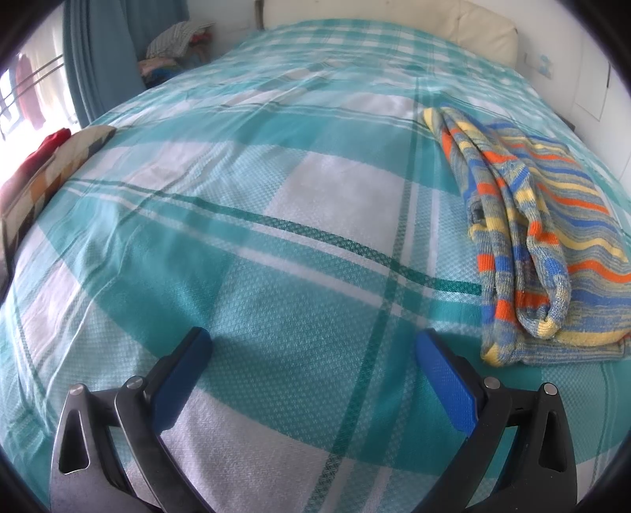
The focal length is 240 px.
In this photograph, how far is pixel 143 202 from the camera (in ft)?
0.488

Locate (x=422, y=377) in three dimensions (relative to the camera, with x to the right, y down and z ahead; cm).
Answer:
(4.3, 4.6, 8.2)

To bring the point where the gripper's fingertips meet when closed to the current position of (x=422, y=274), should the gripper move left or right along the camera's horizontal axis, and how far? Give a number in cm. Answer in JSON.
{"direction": "right", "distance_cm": 5.2}

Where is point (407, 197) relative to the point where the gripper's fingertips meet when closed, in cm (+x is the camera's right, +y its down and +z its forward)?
(6.0, -7.5, 1.0)

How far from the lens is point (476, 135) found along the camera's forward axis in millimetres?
145

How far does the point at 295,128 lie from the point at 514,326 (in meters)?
0.215

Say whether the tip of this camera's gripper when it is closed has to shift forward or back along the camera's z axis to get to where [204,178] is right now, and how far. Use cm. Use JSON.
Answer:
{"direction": "forward", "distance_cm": 2.8}

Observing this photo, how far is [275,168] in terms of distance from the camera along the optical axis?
16.0 cm

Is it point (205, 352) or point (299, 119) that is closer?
point (205, 352)

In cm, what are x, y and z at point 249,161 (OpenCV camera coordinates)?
(-4.8, -7.4, 16.7)

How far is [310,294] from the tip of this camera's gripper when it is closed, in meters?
0.034

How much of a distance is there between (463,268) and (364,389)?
0.255 feet

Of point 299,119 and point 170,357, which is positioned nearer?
point 170,357

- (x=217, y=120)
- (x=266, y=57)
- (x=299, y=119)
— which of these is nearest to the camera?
(x=299, y=119)

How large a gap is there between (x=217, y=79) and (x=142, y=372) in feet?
2.088

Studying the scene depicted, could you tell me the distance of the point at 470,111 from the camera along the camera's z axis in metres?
0.241

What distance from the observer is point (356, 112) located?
0.700 ft

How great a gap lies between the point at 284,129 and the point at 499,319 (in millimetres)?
214

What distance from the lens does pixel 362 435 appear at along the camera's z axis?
0.068m

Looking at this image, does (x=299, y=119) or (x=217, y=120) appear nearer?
(x=299, y=119)

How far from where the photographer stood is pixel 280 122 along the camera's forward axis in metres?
0.207

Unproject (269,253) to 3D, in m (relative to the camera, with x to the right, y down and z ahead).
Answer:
(-0.021, -0.003, 0.116)

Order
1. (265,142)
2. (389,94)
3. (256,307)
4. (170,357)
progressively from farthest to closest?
1. (389,94)
2. (265,142)
3. (256,307)
4. (170,357)

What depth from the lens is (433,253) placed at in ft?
0.378

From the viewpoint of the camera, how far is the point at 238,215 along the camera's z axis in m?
0.133

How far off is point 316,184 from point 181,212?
0.088 m

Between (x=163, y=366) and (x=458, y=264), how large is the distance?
0.453 feet
